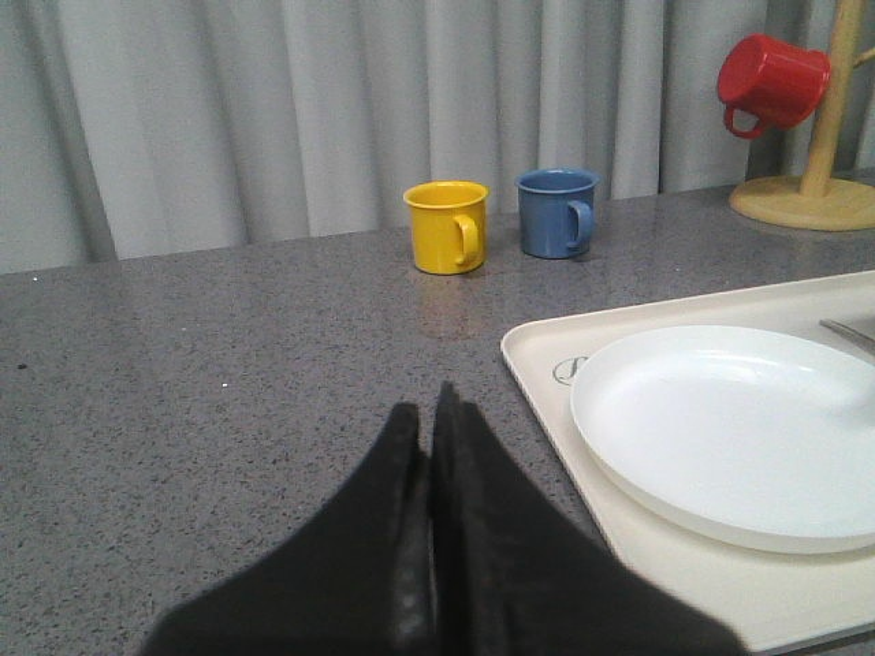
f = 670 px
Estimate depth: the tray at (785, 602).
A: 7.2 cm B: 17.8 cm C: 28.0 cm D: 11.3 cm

C

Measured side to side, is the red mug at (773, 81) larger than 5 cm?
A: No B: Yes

B

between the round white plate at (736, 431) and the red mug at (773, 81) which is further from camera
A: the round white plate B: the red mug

B

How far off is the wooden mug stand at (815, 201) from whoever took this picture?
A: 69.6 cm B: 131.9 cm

A

